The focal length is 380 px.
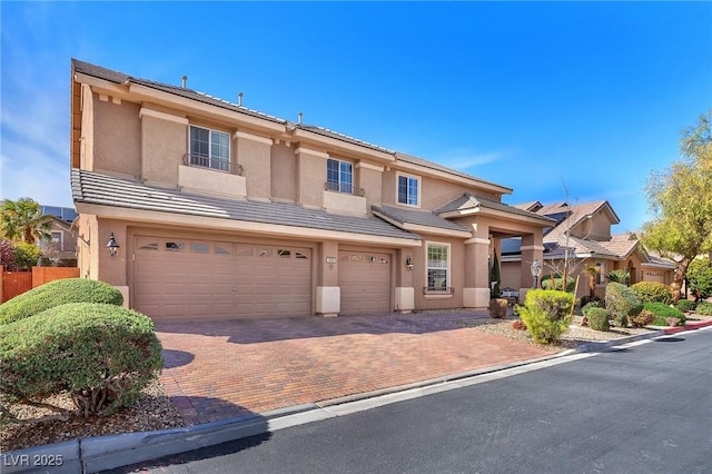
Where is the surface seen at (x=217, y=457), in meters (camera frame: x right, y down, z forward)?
(-1.51, 2.40, 4.12)

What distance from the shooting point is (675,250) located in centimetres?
2150

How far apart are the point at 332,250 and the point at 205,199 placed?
472 cm

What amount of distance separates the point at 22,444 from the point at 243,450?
223cm

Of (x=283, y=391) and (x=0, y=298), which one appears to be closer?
(x=283, y=391)

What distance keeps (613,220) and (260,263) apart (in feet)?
93.3

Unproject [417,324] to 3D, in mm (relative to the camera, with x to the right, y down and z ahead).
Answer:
(2131, 3014, 13102)

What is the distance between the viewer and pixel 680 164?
71.8ft

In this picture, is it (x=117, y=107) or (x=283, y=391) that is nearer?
(x=283, y=391)

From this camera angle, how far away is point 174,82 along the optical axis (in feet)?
48.0

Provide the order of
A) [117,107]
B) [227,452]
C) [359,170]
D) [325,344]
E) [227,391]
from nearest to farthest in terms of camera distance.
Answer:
[227,452] → [227,391] → [325,344] → [117,107] → [359,170]

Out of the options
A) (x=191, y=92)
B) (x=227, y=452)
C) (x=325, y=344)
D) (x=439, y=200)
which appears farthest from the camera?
(x=439, y=200)

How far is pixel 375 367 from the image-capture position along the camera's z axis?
7.77 metres

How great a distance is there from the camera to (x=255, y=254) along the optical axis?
1280 centimetres

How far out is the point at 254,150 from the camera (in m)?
13.7

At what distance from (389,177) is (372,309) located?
6.25 metres

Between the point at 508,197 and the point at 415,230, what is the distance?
10424 mm

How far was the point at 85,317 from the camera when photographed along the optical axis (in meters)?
4.22

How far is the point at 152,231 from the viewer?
11.0 m

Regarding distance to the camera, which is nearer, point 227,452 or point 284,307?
point 227,452

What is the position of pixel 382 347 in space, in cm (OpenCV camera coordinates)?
(65, 275, 944)

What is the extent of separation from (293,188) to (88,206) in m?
6.97

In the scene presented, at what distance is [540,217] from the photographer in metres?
20.2
